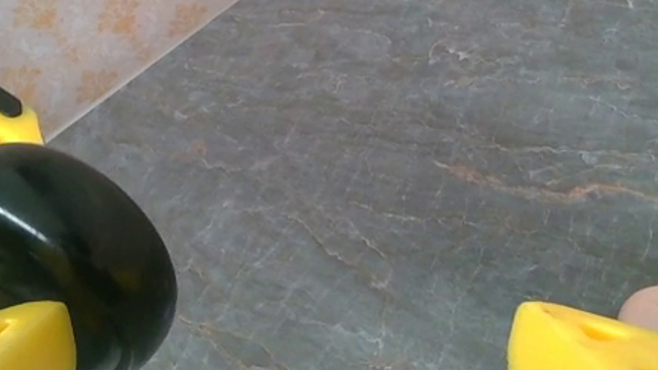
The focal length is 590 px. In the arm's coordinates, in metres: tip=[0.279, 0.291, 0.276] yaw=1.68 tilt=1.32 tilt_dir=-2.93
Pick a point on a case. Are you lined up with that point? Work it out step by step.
Case: pixel (56, 257)
Spot straight below the gripper: below the image
Error right in the image ≈ -0.031 m
Error up in the image ≈ 0.007 m
Image right, in the arm's axes = (cos(yaw), sin(yaw)) = (cos(1.68), sin(1.68)) = (-0.109, 0.994)
Image up, in the arm's axes = (-sin(yaw), cos(yaw)) = (-0.994, -0.109)
Move = error right × image right + error up × image up = -0.031 × (-0.109, 0.994) + 0.007 × (-0.994, -0.109) = (-0.004, -0.032) m
Goal = tip + move = (0.279, 0.291) + (-0.004, -0.032) = (0.275, 0.259) m
Distance to move = √((-0.004)² + (-0.032)²) = 0.032 m
Lined up (within 0.02 m)? 0.032 ≥ 0.02, so no
